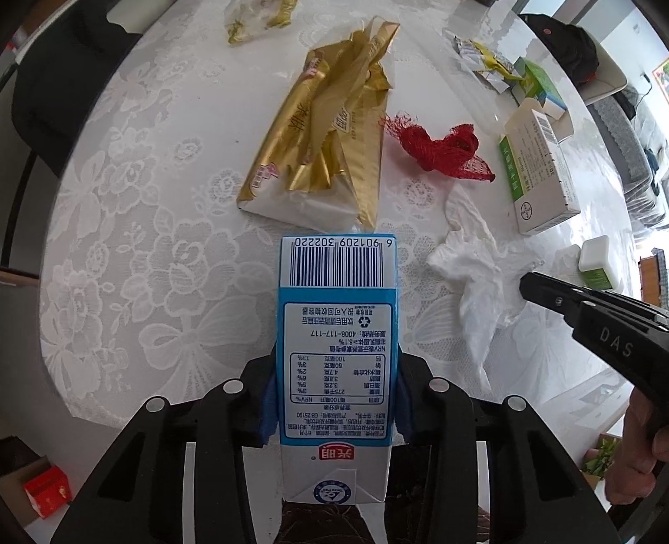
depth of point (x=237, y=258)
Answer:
Its depth is about 6.2 in.
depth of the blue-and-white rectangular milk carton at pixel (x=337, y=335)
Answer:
Its depth is about 3.4 in.
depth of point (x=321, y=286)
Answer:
Its depth is about 3.5 in.
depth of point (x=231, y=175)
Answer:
Its depth is about 6.5 in.
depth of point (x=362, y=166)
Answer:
Its depth is about 6.1 in.
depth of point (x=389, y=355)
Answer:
Its depth is about 3.4 in.
